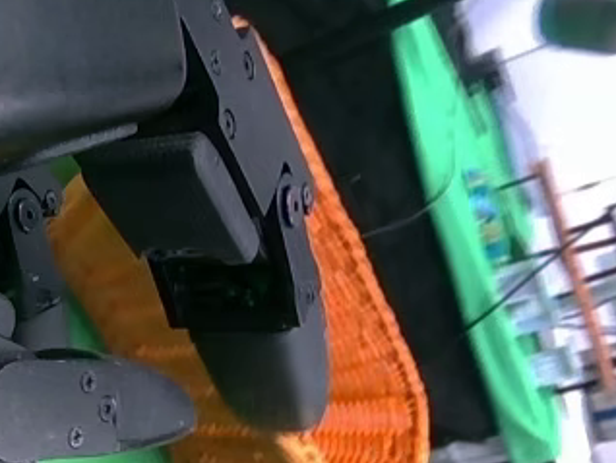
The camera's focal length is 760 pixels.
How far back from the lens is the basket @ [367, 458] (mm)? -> Approximately 486 mm.
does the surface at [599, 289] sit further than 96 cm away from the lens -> Yes.
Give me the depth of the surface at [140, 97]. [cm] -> Approximately 8.3 cm.
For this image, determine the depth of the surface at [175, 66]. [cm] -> Approximately 8.9 cm.
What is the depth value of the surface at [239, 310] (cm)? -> Approximately 13.6 cm.
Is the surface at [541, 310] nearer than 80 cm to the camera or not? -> No.
